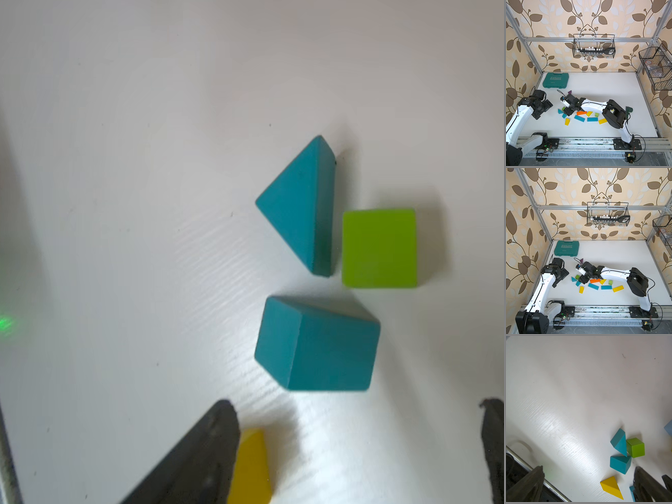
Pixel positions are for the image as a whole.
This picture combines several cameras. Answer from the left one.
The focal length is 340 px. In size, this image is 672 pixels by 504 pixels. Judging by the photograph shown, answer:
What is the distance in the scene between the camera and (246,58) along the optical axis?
195 millimetres

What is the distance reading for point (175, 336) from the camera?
19.3 centimetres

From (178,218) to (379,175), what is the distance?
109 mm

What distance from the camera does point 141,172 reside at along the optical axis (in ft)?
0.701

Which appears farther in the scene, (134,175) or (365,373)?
(134,175)

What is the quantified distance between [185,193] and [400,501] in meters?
0.171

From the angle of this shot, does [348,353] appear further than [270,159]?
No

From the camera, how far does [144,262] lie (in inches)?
8.10

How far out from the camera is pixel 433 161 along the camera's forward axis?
0.477 feet

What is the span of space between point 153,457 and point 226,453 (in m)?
0.106

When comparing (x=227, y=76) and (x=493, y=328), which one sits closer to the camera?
(x=493, y=328)

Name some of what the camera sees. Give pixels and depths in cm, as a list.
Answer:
- green cube (379, 246): 12.7 cm

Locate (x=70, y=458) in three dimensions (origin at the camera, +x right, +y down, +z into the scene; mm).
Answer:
(-84, 94, 209)

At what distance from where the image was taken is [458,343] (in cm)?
13.4

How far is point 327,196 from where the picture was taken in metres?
0.153

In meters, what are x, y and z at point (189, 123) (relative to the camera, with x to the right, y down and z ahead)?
(-0.033, -0.067, 0.205)

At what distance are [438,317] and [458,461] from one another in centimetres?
5.5

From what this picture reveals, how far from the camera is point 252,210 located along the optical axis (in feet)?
0.600
